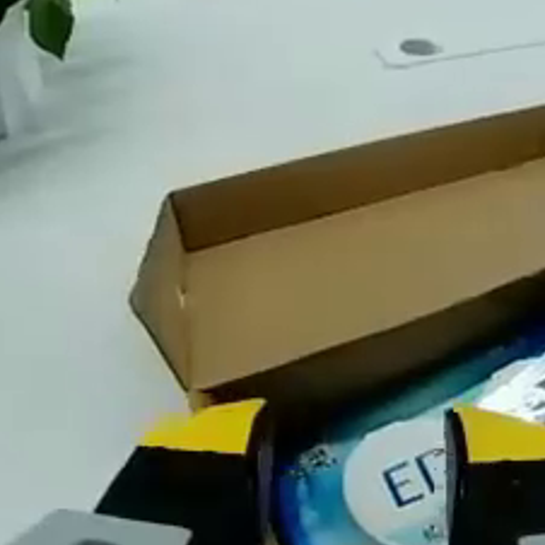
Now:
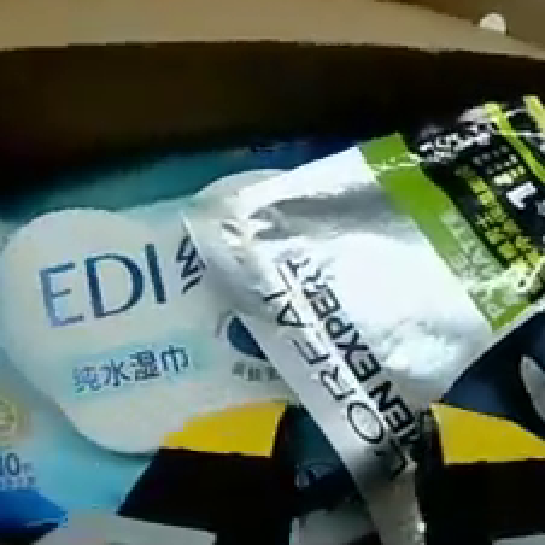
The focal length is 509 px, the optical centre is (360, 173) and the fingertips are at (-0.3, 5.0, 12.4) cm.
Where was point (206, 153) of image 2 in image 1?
[471, 357]
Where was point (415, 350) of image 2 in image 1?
out of view
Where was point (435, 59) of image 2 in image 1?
out of view
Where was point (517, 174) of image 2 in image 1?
out of view
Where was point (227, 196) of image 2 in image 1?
[502, 387]
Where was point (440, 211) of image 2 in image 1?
out of view
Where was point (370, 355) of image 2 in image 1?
out of view
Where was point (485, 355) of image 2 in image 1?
out of view
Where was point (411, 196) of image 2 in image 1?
out of view
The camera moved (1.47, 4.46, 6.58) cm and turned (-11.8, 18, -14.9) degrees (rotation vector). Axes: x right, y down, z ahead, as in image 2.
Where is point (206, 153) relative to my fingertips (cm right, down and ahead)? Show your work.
In image 1: (471, 357)
Lens distortion: too large to triangulate
Depth by eye ≈ 15.7 cm
Right of the camera ≈ -4.9 cm
Down from the camera ≈ -0.6 cm
From the fingertips = (right, down, depth) − fingertips = (-4.9, -0.6, 15.7) − (-0.3, 5.0, 12.4) = (-4.6, -5.6, 3.3) cm
Between the fingers? no
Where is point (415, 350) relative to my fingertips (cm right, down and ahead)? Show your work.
In image 1: out of view, so can't triangulate
Depth by eye ≈ 13.0 cm
Right of the camera ≈ 1.5 cm
Down from the camera ≈ 4.8 cm
From the fingertips = (right, down, depth) − fingertips = (1.5, 4.8, 13.0) − (-0.3, 5.0, 12.4) = (1.8, -0.2, 0.6) cm
Between the fingers? maybe
